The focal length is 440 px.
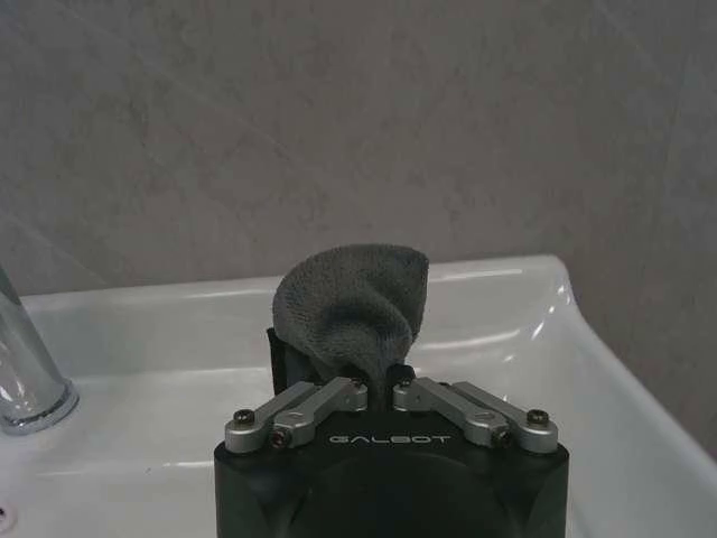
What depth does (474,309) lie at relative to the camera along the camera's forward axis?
1.078 feet

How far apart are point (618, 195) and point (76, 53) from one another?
1.229 ft

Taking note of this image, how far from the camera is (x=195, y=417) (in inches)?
12.68

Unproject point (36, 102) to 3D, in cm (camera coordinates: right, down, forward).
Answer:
(-21.0, -11.1, 28.7)

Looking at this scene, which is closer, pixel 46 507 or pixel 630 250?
pixel 46 507

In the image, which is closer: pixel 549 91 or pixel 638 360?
pixel 549 91

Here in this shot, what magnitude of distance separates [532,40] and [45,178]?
341 mm

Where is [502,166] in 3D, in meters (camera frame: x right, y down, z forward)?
(0.103, -0.072, 0.303)

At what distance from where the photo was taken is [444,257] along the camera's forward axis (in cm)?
33.7

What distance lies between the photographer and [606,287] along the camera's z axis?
1.138 ft

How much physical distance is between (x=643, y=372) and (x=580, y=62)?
0.908 ft

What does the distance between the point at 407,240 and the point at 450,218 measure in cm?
3.6

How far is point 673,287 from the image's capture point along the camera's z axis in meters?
0.35

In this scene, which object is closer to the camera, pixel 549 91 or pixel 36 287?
pixel 549 91

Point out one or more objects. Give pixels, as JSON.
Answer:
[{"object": "small dark grey folded towel", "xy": [353, 303]}]

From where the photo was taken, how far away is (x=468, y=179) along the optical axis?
1.010ft

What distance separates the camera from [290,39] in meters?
0.27

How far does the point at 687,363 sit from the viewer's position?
38.2cm
